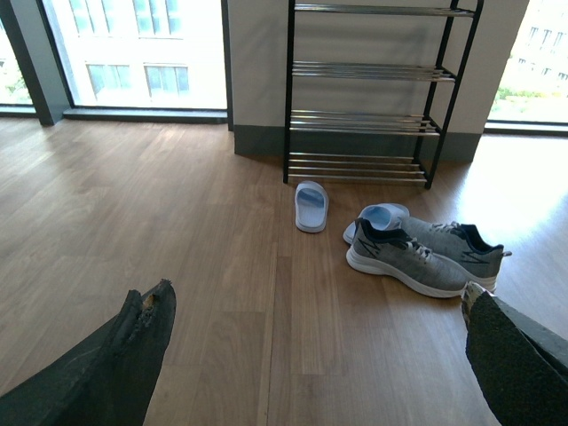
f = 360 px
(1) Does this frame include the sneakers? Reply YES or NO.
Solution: YES
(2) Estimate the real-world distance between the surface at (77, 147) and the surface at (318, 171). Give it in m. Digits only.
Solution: 1.01
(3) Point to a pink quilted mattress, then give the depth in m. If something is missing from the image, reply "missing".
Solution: missing
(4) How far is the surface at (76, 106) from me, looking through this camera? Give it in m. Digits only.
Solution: 1.88
